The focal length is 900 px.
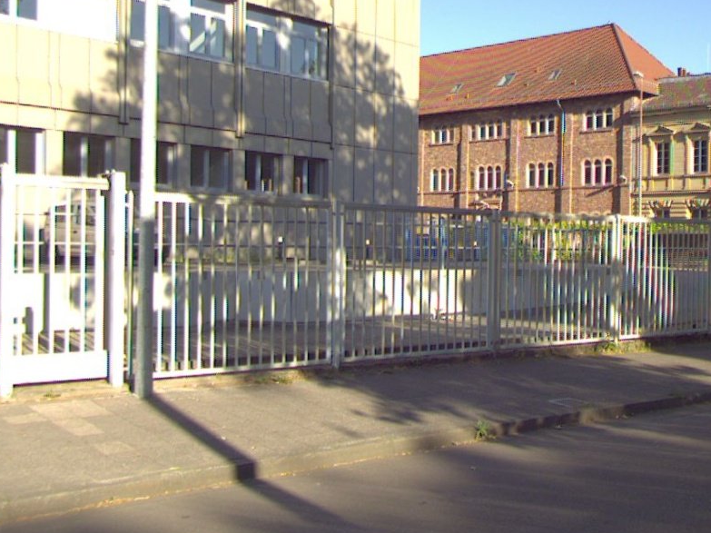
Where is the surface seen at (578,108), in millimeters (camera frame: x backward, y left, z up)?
(-60465, -15272, 10343)

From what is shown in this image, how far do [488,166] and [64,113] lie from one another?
138 ft

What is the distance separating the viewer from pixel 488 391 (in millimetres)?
9374

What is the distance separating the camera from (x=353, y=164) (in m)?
37.2

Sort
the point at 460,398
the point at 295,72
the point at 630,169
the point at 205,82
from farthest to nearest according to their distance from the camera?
the point at 630,169
the point at 295,72
the point at 205,82
the point at 460,398

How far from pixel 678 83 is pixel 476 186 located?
52.3 feet

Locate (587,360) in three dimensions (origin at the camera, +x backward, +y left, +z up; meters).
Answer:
(-11.68, -3.03, -1.18)

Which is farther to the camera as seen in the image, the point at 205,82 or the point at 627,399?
the point at 205,82

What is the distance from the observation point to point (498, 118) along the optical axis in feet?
224

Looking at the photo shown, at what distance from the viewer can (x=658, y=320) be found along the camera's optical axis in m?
14.8

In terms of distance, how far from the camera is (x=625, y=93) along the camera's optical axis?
58.0m

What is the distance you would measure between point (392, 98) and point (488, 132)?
28.7 metres

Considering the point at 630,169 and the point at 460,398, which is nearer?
the point at 460,398

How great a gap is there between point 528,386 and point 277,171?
2606 cm

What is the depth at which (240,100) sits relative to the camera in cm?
3307

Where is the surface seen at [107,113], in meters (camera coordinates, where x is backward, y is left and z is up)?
(-29.53, 7.99, 4.77)

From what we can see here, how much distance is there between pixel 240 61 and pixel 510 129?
116ft

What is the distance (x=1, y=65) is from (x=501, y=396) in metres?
22.9

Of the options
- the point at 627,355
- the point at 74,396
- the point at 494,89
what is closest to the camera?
the point at 74,396

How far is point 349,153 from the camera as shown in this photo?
121ft

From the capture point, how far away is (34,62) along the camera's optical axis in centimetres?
2793

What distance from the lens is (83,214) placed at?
348 inches
